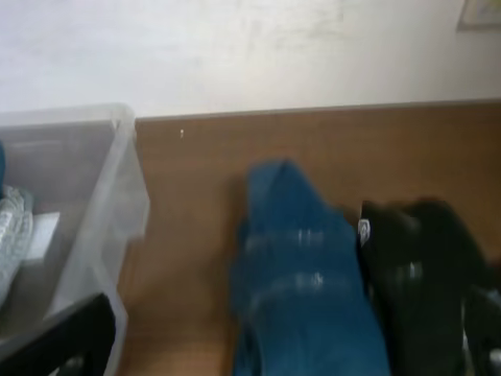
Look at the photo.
Q1. To the gripper's fingertips, which is closer: the teal garment near 310,335 or the larger black garment near 421,257?
A1. the teal garment

Q2. Hey, the gripper's getting a bit close to the container near 71,156 — which way should it scoot sideways to line up?
A2. left

Q3. If the teal garment near 310,335 stays put, does the container near 71,156 need a nudge closer to the camera or farther from the camera to meet it?
A3. closer

Q4. The container near 71,156 doesn't move. Which direction in the frame, up or down, does the teal garment near 310,335 have to travel to reach it?
A4. up

